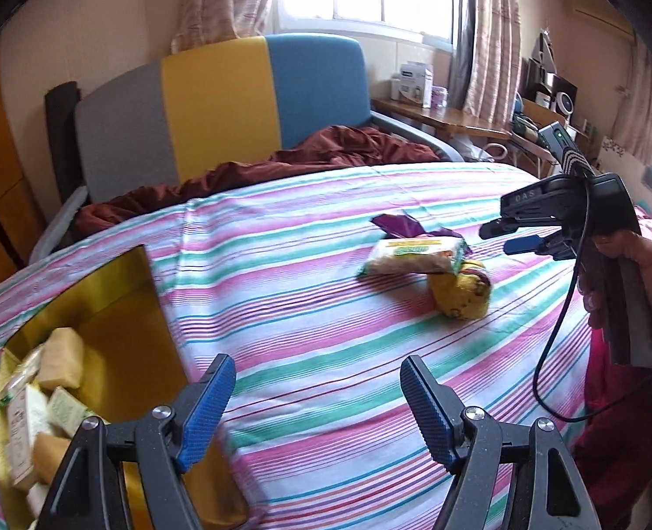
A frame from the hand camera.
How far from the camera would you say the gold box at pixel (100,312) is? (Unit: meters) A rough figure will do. 0.23 m
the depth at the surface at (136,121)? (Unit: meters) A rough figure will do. 0.65 m
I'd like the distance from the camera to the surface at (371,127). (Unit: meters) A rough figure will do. 0.97 m
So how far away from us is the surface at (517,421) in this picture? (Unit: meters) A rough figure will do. 0.15 m
